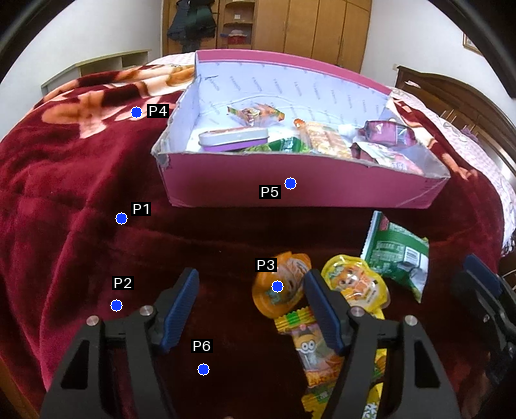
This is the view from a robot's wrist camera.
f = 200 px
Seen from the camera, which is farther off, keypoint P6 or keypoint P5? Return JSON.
{"estimate": "keypoint P5"}
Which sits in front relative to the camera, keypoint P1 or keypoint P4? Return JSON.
{"estimate": "keypoint P1"}
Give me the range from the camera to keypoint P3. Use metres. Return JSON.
{"estimate_m": 0.105}
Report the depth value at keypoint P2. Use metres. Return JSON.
{"estimate_m": 0.088}
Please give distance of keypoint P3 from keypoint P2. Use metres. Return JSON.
{"estimate_m": 0.095}
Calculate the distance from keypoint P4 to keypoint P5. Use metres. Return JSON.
{"estimate_m": 0.251}
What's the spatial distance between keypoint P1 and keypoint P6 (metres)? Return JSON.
{"estimate_m": 0.109}
